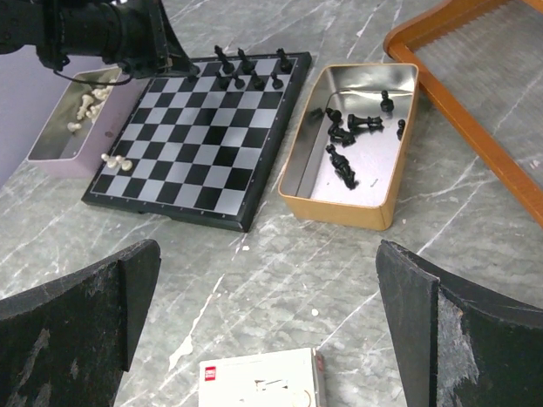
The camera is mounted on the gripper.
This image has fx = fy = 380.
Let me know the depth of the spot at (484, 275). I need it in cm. I'd estimate 33.8 centimetres.
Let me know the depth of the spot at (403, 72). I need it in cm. I'd estimate 43.4 centimetres.
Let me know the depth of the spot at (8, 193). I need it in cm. I'd estimate 66.8 centimetres.
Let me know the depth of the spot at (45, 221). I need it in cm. I'd estimate 59.3 centimetres.
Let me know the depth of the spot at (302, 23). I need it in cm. I'd estimate 60.9 centimetres.
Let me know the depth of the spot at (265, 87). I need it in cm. I'd estimate 53.8 centimetres.
